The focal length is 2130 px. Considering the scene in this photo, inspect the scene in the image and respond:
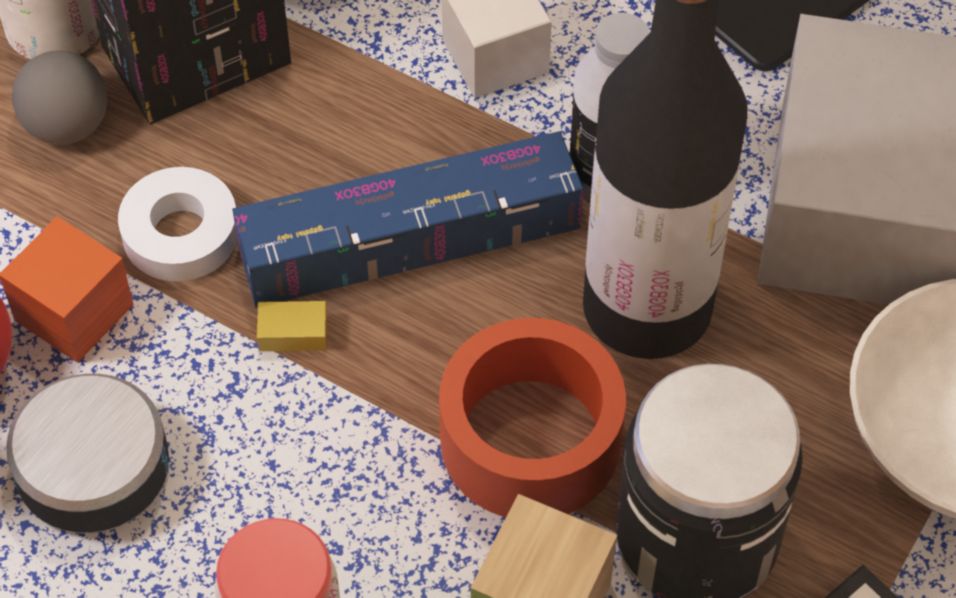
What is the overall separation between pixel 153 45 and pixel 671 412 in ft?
1.314

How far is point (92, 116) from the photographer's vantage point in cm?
127.1

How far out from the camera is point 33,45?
4.312ft

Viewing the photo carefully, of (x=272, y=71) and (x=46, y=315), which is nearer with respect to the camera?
(x=46, y=315)

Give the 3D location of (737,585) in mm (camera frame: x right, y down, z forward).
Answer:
(136, 150, 1113)

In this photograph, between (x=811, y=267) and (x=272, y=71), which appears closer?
(x=811, y=267)

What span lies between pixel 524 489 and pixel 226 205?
263 mm

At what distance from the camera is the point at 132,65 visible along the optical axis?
1.271 metres

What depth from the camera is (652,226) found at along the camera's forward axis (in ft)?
3.631

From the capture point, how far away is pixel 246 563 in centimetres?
103.6

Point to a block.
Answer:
(66, 288)

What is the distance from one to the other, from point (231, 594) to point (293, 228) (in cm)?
26.3

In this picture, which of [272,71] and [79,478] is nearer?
[79,478]

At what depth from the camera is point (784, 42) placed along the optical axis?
1.334 meters

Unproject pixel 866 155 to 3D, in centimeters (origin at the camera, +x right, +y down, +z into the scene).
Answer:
(21.8, -8.1, 119.3)

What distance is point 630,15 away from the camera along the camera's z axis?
3.891 ft

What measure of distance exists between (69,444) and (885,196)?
18.40 inches

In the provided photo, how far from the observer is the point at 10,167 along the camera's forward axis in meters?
1.290
